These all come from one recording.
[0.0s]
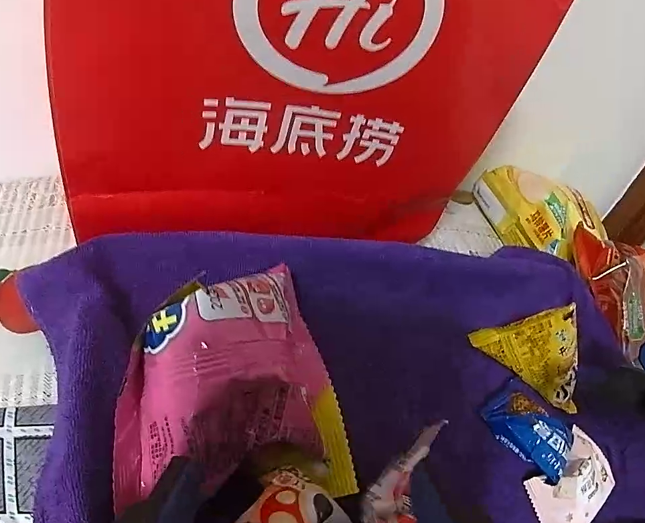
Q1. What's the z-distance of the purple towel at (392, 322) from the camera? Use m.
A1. 0.229

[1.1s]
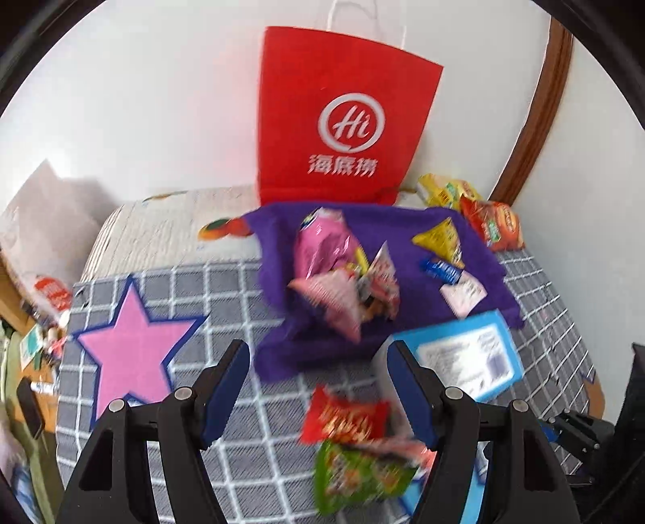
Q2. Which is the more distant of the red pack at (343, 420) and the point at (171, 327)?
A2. point at (171, 327)

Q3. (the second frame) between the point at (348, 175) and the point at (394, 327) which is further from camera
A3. point at (348, 175)

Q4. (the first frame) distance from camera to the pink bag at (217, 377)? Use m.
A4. 0.115

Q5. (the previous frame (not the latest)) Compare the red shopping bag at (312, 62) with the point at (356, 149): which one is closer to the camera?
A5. red shopping bag at (312, 62)

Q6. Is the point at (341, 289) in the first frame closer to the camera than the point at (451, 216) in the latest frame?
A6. yes

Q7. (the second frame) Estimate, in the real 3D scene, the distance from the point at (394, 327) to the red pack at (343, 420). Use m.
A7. 0.119

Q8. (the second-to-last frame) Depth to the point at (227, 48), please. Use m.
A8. 0.146

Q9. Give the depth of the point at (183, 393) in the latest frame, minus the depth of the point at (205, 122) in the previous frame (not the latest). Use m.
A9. -0.101

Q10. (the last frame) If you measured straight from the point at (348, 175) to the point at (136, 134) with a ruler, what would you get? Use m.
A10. 0.352

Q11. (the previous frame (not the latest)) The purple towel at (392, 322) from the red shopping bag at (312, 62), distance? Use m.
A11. 0.145

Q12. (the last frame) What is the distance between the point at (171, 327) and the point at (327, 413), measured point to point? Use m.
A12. 0.180

